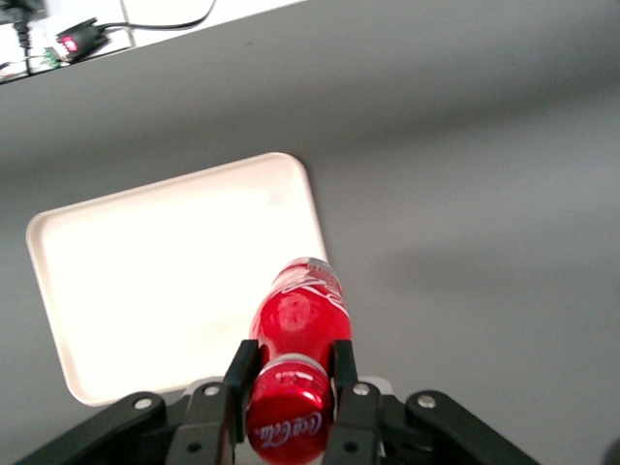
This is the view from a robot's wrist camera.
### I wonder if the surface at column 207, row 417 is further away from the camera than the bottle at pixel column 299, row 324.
No

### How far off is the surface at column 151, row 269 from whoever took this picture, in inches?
19.1 inches

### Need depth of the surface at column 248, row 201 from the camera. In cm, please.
47.2 centimetres

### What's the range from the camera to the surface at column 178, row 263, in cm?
48.2 centimetres

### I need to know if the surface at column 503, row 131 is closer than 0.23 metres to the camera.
No

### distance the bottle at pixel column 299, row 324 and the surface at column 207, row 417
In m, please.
0.056 metres

